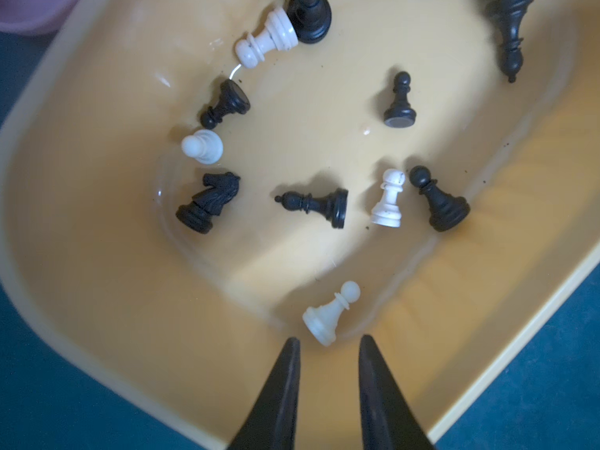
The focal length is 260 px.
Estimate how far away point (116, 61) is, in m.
0.081
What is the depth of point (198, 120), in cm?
12.8
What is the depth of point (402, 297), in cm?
14.3
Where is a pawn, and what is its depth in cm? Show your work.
Pixel: (320, 317)
Edges: (311, 332), (360, 292)
Size in pixels = sqrt((360 - 311)^2 + (332 - 292)^2) = 63 px
Actual size ≈ 3.3 cm
Depth = focal length * actual size / size in pixels = 260 * 3.3 / 63 = 13.6 cm
